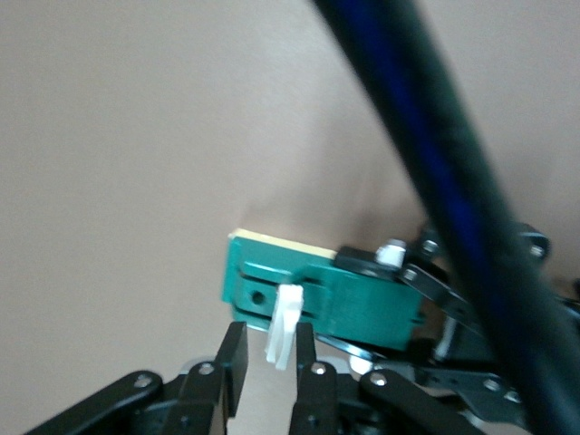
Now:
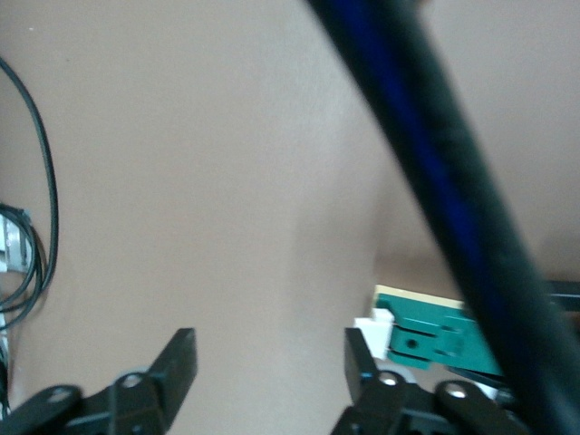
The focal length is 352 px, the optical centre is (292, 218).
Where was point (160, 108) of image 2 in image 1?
out of view
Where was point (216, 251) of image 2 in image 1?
[45, 182]
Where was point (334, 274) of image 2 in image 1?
[187, 214]
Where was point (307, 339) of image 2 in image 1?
[159, 300]
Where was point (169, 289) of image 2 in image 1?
out of view
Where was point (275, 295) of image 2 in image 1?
[118, 242]
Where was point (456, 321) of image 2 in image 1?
[320, 270]
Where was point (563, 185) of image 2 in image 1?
[461, 94]
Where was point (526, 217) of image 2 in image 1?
hidden
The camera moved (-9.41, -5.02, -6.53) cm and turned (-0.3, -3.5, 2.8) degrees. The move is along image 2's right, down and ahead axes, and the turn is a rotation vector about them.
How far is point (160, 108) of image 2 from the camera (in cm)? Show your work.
In image 1: out of view, so can't triangulate
Estimated depth ≈ 30.9 cm
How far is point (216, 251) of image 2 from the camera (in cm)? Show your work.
In image 1: (45, 182)
Lens distortion: small
With the camera's turn undone = (45, 182) rotated by (0.3, 3.5, -2.8) degrees = (74, 193)
Parallax in x = 74 − 216 = -142 px
Pixels from centre = 74 − 292 = -218 px
Depth = (focal length × move right − pixels from centre × move ahead) ÷ parallax = (352 × (-9.41) − (-218) × (-6.53)) ÷ (-142) = (-3312.32 − 1423.54) ÷ (-142) = -4735.86 ÷ (-142) = 33.4 cm
